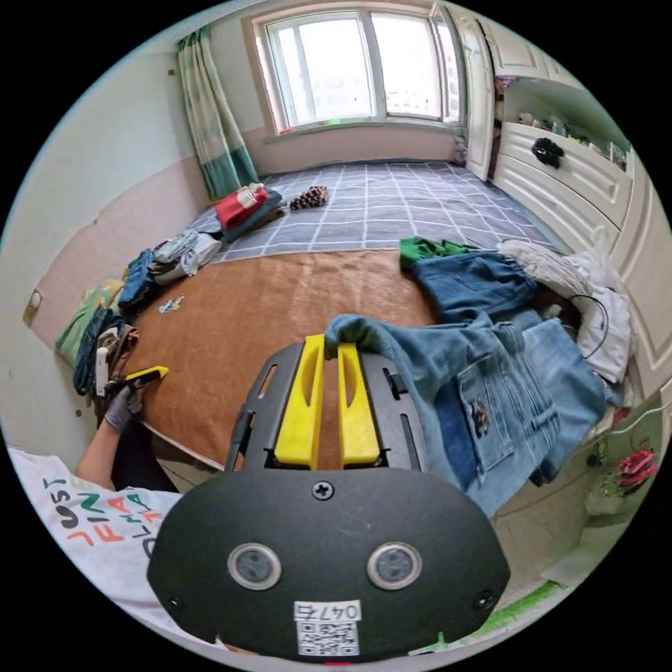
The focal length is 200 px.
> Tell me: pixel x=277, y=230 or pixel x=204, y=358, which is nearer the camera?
Pixel x=204, y=358
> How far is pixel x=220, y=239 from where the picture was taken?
43.7in
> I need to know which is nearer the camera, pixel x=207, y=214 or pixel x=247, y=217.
Pixel x=247, y=217
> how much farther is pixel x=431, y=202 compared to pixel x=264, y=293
11.8in
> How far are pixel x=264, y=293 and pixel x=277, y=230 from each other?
22.6in
